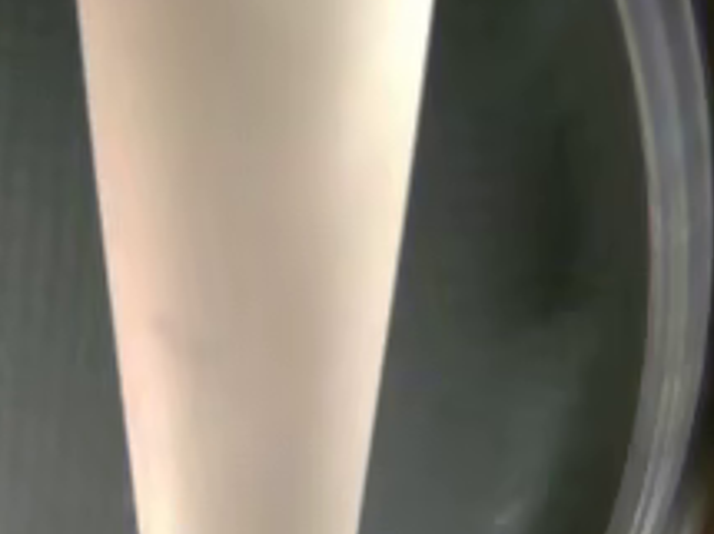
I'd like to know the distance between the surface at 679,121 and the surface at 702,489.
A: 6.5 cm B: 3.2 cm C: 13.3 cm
A
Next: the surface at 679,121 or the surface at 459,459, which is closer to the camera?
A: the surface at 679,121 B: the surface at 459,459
A
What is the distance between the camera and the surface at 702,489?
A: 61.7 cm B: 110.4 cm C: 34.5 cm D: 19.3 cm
D
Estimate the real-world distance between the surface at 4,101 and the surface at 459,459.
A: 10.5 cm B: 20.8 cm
A
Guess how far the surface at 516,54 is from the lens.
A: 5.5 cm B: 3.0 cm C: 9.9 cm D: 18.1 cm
D
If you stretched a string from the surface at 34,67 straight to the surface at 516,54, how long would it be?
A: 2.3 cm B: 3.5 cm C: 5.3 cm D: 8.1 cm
D
